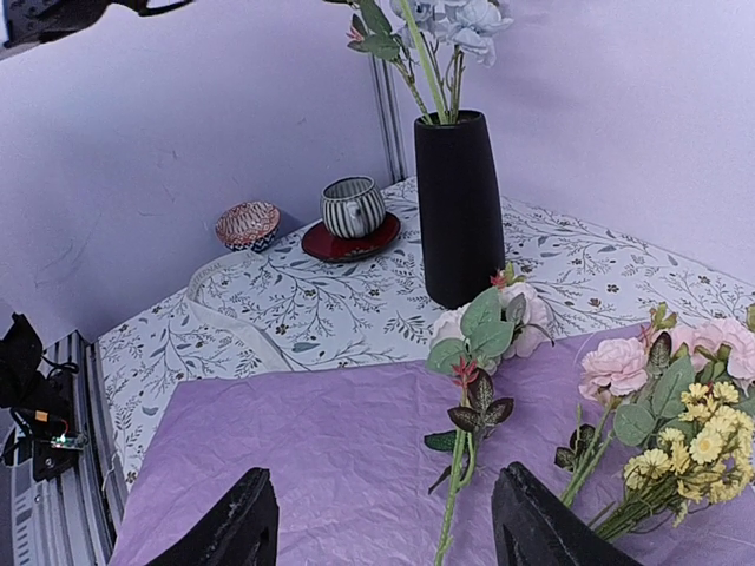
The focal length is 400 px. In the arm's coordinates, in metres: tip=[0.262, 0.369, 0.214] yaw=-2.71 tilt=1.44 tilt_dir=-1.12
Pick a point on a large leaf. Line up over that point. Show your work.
Large leaf: at (677, 377)
Going straight down, the gripper lands: below the image
Gap right in the image: about 0.211 m
Gap up in the image: about 0.114 m
Image right, in the arm's axes = (cos(yaw), sin(yaw)) = (cos(-2.71), sin(-2.71)) = (-0.908, -0.418)
Image up, in the arm's axes = (-sin(yaw), cos(yaw)) = (0.418, -0.908)
Move = gap right * image right + gap up * image up = 0.211 * (-0.908, -0.418) + 0.114 * (0.418, -0.908) = (-0.144, -0.192) m
Goal = tip + move = (0.262, 0.369) + (-0.144, -0.192) = (0.118, 0.177) m
Distance to move = sqrt((-0.144)^2 + (-0.192)^2) = 0.240 m
Lined up already (within 0.02 m)? 0.240 >= 0.02, so no
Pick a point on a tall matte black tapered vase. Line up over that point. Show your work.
Tall matte black tapered vase: at (457, 183)
Going straight down, the gripper lands: below the image
Gap right in the image: about 0.070 m
Gap up in the image: about 0.312 m
Image right, in the arm's axes = (cos(yaw), sin(yaw)) = (cos(-2.71), sin(-2.71)) = (-0.908, -0.418)
Image up, in the arm's axes = (-sin(yaw), cos(yaw)) = (0.418, -0.908)
Move = gap right * image right + gap up * image up = 0.070 * (-0.908, -0.418) + 0.312 * (0.418, -0.908) = (0.067, -0.313) m
Goal = tip + move = (0.262, 0.369) + (0.067, -0.313) = (0.329, 0.056) m
Distance to move = sqrt(0.067^2 + (-0.313)^2) = 0.320 m
Lined up already (within 0.02 m)? 0.320 >= 0.02, so no
